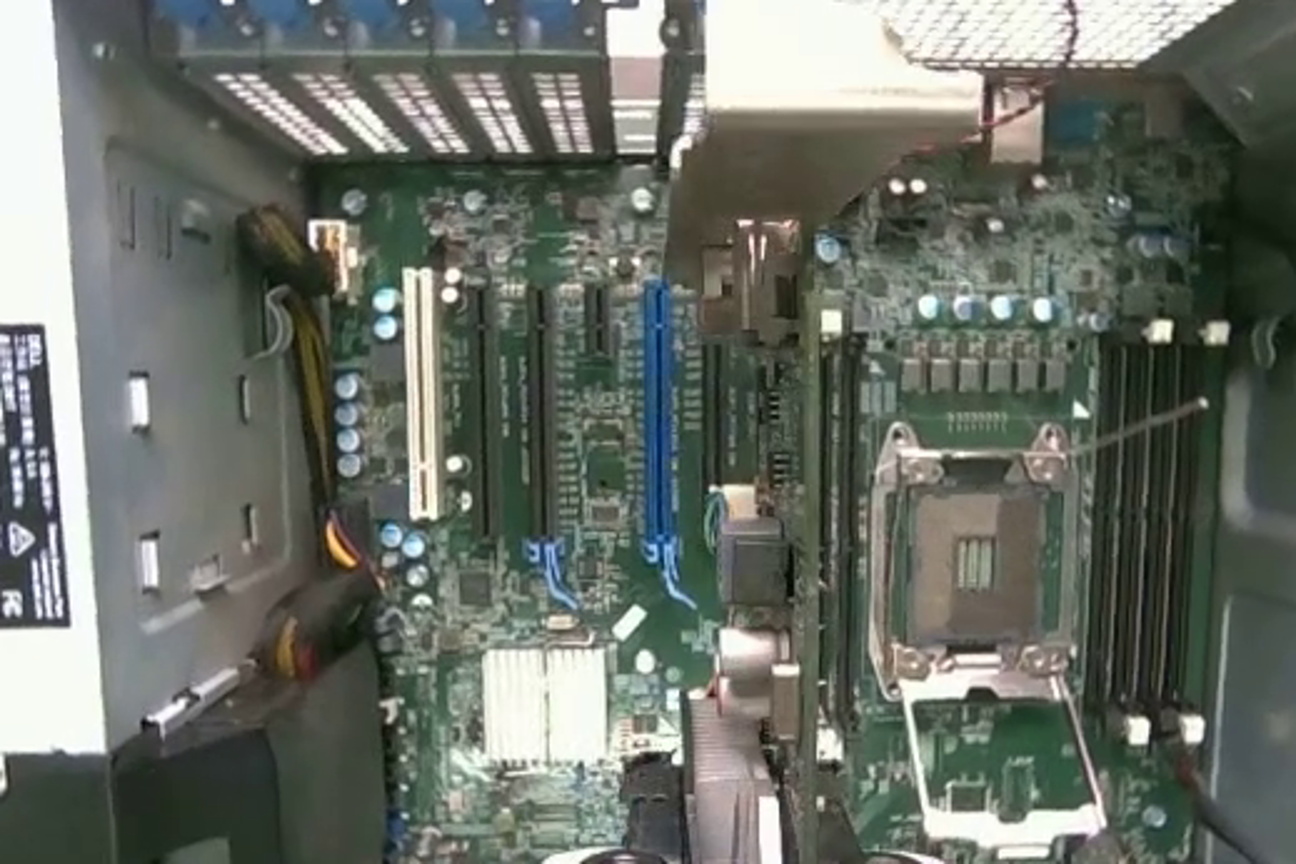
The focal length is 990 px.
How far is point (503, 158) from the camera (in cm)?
33.7
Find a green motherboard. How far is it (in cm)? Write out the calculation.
Location: (548, 625)
Opposite edges: (342, 487), (1211, 497)
Apparent span = sqrt((1211 - 342)**2 + (497 - 487)**2) = 869 px
Real span ~ 31.7 cm
Depth = focal length * real span / apparent span = 990 * 31.7 / 869 = 36.1 cm
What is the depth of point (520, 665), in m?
0.355
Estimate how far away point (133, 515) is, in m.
0.227
